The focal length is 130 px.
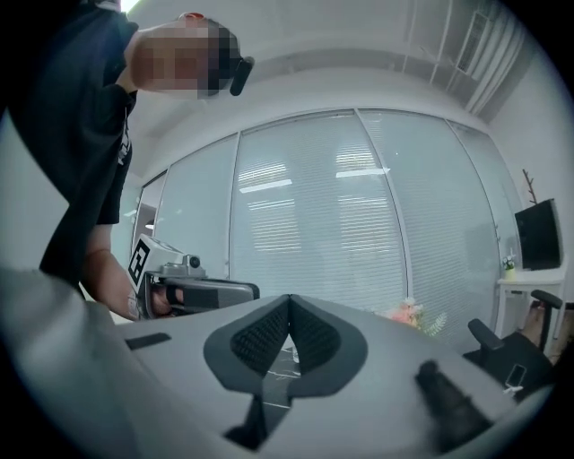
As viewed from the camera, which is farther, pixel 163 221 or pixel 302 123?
pixel 163 221

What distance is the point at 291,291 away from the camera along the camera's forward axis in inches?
28.86

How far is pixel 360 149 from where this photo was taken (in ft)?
2.710

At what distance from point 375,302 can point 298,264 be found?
0.495 meters

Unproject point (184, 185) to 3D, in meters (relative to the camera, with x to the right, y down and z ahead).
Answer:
(-1.097, -0.460, 1.179)

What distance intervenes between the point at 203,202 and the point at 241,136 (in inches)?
28.50

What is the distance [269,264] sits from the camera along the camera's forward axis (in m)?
0.796

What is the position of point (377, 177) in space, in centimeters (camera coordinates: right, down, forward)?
(57.4, -33.0, 75.5)

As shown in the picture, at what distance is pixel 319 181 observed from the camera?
0.841m

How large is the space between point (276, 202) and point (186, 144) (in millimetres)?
1666

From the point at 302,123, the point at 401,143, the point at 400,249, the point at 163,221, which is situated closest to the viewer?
the point at 400,249

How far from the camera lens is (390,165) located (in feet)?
2.463

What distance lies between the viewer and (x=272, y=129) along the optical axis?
42.13 inches

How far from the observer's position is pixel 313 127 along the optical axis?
38.35 inches

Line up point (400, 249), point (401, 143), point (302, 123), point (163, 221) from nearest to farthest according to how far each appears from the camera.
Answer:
1. point (400, 249)
2. point (401, 143)
3. point (302, 123)
4. point (163, 221)

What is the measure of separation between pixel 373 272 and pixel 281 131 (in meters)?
1.281

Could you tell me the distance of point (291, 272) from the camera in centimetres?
75.9

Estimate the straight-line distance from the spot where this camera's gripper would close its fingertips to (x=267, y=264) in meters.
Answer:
0.720

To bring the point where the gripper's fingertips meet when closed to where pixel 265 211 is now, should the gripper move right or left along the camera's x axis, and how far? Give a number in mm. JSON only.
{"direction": "left", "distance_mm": 149}

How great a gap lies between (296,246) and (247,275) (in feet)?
1.172

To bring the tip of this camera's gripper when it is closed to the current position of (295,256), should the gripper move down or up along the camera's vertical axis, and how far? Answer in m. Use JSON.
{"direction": "down", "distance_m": 0.110}

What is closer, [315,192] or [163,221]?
[315,192]

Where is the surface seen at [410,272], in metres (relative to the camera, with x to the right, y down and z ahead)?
(0.681, 0.248, 0.585)

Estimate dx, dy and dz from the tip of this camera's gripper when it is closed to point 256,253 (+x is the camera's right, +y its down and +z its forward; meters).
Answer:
(-0.192, 0.101, 0.722)

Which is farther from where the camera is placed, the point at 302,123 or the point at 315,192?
the point at 302,123

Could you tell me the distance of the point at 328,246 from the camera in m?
0.747

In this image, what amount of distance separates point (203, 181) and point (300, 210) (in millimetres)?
967
